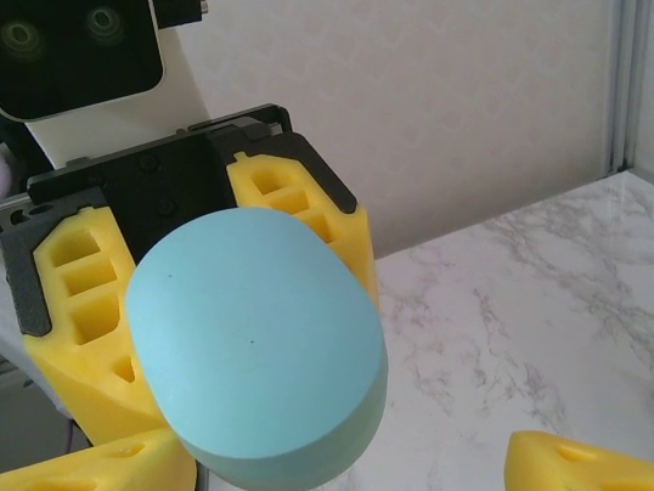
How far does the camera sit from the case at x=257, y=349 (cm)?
7.7
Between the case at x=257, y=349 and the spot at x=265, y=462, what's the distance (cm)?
1.7
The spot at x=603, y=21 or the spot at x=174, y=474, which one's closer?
spot at x=174, y=474
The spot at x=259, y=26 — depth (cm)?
60.7
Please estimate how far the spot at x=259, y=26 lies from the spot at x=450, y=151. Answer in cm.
33.7
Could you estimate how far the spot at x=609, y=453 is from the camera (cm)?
7.5
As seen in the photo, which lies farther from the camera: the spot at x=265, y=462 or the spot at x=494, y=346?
spot at x=494, y=346
